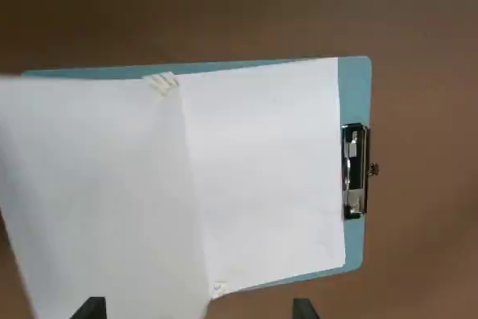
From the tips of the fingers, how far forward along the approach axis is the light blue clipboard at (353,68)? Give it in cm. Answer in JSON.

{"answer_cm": 16.6}

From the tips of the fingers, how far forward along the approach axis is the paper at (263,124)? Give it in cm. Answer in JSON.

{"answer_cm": 15.2}

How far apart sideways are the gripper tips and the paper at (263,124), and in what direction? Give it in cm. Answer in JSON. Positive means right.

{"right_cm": 4.7}

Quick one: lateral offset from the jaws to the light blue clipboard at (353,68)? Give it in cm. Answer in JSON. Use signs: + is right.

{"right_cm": 13.4}

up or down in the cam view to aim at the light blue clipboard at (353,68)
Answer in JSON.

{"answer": "up"}

